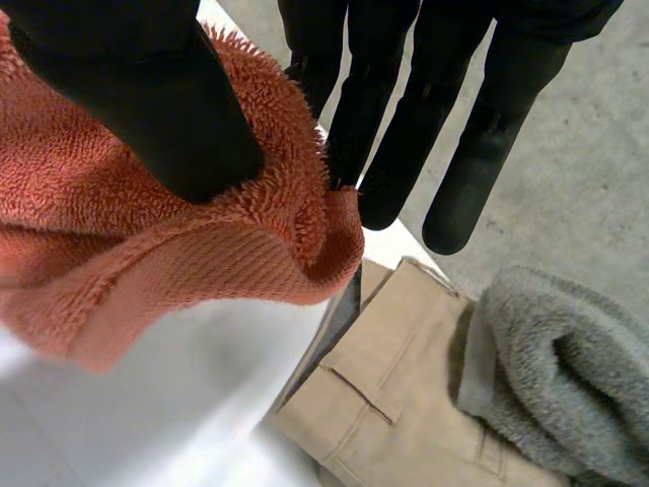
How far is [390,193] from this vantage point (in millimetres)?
138

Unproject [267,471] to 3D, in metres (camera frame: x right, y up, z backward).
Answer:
(-0.034, -0.145, -0.249)

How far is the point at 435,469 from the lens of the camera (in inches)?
8.26

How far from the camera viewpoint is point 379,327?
0.886 ft

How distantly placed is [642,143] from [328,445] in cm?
53.0

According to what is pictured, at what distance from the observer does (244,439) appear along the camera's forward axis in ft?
0.824

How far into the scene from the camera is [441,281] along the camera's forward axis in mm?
321

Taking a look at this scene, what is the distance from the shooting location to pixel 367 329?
26.7 centimetres

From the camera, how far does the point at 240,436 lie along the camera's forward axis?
25.0 cm

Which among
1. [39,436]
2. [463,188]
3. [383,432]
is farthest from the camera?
[383,432]

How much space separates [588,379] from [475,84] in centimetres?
45.6

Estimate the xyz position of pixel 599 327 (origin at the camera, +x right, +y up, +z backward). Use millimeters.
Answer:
(138, -43, -196)

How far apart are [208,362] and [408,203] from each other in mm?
455

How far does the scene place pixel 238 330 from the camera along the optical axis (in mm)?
296

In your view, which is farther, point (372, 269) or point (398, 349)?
point (372, 269)

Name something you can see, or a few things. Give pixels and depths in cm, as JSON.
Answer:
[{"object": "grey fluffy cloth", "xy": [568, 374], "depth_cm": 20.4}, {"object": "beige garment", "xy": [394, 405], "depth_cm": 23.1}]

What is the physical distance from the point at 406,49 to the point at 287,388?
0.497 metres

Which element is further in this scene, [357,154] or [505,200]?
[505,200]
